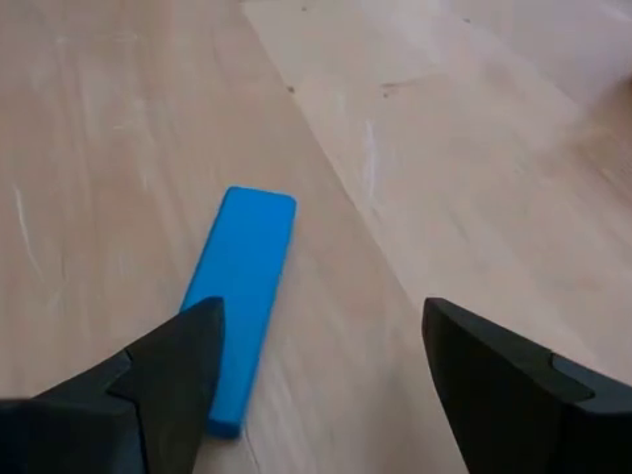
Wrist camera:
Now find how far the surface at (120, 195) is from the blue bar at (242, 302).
About 2.8 in.
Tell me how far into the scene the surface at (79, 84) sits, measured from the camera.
About 7.6 in.
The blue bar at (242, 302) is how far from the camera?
About 4.8 in.
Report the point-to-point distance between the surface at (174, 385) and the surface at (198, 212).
About 3.7 in.
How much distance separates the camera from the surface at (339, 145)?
About 7.4 in.
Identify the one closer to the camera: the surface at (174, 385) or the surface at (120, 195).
The surface at (174, 385).
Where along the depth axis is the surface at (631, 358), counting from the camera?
About 5.6 in.
